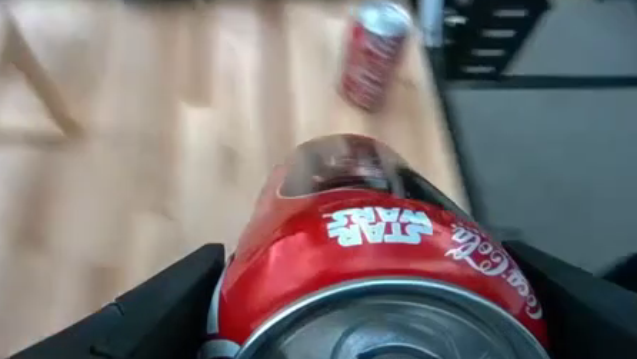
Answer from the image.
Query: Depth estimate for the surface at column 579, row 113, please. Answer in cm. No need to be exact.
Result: ~181 centimeters.
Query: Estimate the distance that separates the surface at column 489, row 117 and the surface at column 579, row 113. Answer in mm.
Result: ~387 millimeters.
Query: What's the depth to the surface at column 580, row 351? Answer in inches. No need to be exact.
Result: ~3 inches.
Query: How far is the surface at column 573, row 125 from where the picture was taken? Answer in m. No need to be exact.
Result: ~1.78 meters.
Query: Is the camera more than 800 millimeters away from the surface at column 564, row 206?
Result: Yes.
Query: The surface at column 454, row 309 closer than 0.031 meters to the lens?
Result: No.
